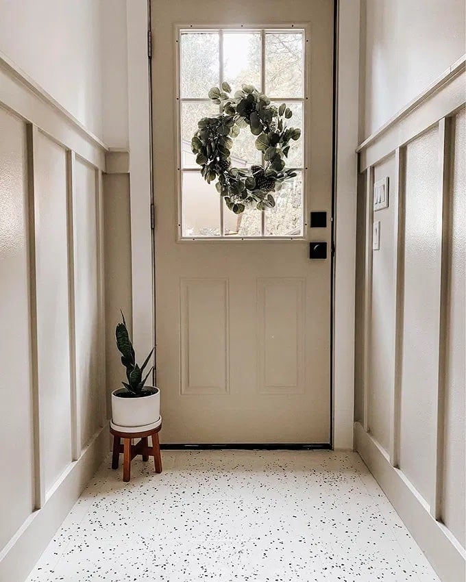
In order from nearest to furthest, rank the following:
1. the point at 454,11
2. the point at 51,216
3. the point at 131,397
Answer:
the point at 454,11, the point at 51,216, the point at 131,397

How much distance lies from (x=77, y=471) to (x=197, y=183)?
4.83 ft

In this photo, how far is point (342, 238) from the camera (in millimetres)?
2811

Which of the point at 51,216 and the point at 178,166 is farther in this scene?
the point at 178,166

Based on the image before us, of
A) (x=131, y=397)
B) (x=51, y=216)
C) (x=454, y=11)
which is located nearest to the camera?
(x=454, y=11)

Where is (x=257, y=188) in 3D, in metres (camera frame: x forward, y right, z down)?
(2.61, 0.11, -0.48)

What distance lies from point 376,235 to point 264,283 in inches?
25.3

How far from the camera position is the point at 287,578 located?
67.5 inches

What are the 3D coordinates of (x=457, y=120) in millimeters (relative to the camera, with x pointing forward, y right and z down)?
(1592, 640, -487)

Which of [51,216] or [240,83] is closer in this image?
[51,216]

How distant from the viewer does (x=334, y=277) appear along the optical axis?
2834 millimetres

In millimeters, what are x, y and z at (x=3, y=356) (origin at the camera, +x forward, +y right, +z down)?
(1564, -644, 183)

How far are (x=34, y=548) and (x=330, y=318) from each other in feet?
5.63

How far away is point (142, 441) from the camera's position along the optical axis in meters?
2.60

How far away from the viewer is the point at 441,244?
5.47ft

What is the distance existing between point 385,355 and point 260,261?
0.82 metres

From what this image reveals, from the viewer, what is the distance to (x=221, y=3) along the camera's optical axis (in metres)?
2.76

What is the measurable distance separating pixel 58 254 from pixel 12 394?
634 mm

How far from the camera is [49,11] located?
2006 mm

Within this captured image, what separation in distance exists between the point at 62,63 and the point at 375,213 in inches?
57.2

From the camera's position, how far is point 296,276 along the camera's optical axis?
2848mm

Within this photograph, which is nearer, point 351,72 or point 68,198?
point 68,198

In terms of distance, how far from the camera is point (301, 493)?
2340 millimetres
